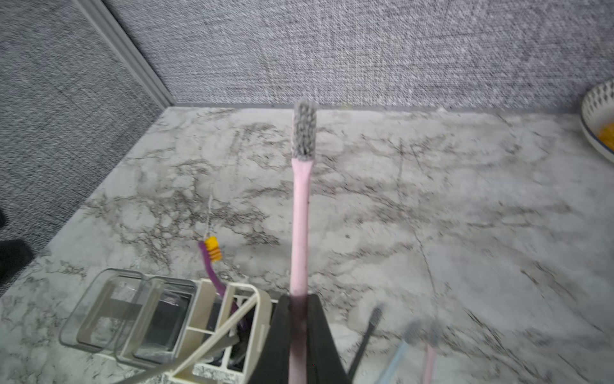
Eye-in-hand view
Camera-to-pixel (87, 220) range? 513 mm
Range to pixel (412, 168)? 385 mm
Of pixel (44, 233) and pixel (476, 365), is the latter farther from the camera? no
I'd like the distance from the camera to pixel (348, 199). 381 mm
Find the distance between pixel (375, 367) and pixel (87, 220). 664 mm
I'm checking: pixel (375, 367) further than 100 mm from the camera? yes
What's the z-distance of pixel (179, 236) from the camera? 426 mm
